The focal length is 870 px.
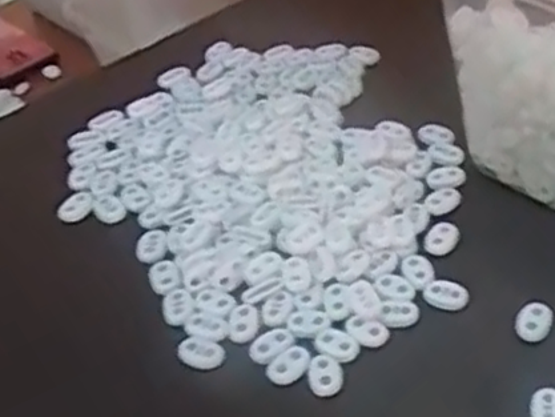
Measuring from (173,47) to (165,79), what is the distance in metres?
0.05

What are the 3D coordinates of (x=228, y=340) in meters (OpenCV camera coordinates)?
(-0.024, 0.067, 0.448)

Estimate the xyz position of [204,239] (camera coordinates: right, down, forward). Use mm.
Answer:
(-40, 17, 494)

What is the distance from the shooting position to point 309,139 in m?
0.54

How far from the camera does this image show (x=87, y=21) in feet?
3.25

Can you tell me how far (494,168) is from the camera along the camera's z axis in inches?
20.16

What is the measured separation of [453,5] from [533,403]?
21.1 centimetres

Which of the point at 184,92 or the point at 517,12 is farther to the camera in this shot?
the point at 184,92

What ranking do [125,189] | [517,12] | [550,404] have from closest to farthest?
[550,404]
[517,12]
[125,189]

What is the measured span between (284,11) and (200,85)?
18.4 cm

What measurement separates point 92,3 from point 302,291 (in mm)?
592

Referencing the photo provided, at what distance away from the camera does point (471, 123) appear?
494 mm

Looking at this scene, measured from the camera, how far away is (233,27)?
2.408 ft

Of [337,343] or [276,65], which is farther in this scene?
[276,65]

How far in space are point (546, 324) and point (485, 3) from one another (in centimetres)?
18.5

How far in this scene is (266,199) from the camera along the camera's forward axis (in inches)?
19.81

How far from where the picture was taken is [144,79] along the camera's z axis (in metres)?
0.62

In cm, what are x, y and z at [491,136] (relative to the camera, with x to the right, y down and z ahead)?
(12.3, -4.2, 48.9)

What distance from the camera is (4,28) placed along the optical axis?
3.825ft

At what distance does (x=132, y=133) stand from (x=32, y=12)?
2.122 feet

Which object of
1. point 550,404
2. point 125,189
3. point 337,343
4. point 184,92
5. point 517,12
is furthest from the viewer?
point 184,92

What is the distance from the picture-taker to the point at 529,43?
17.78 inches

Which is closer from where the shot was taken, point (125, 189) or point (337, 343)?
point (337, 343)
